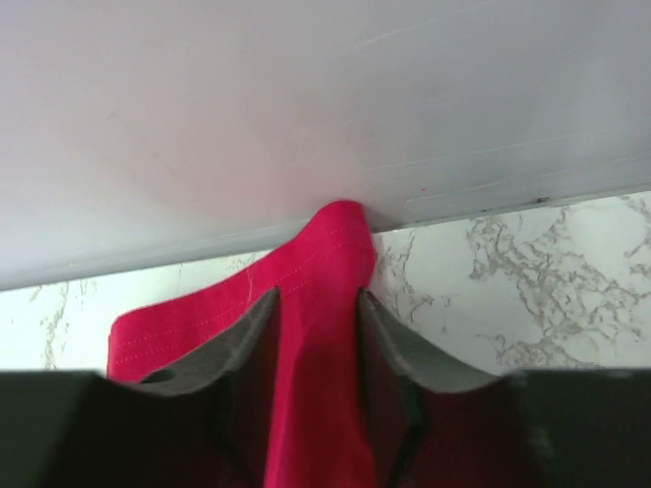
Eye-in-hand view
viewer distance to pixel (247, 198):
16.6cm
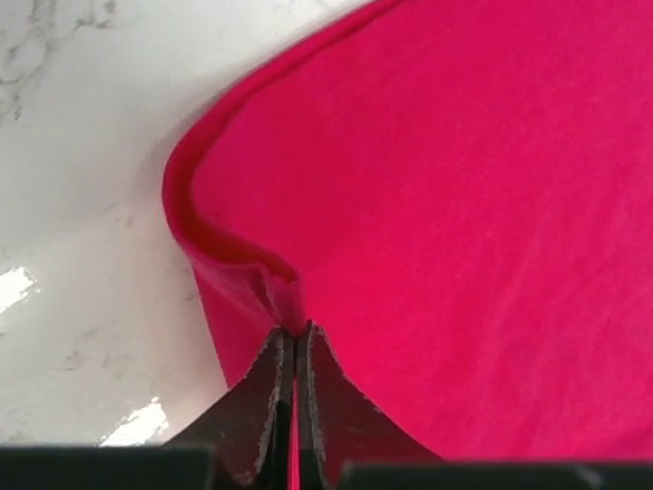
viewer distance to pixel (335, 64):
20.7cm
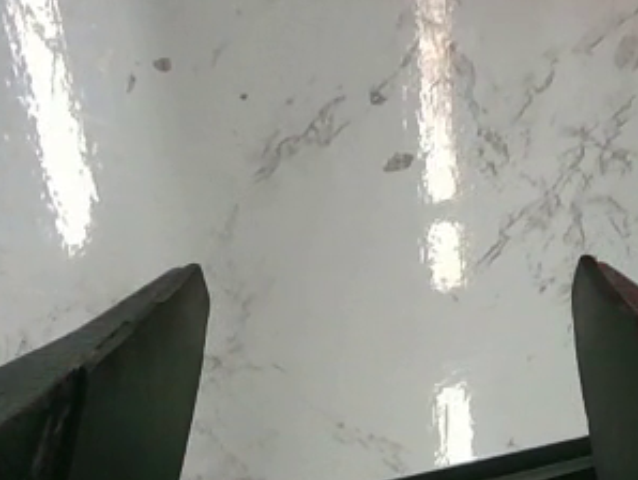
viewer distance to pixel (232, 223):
29.2cm
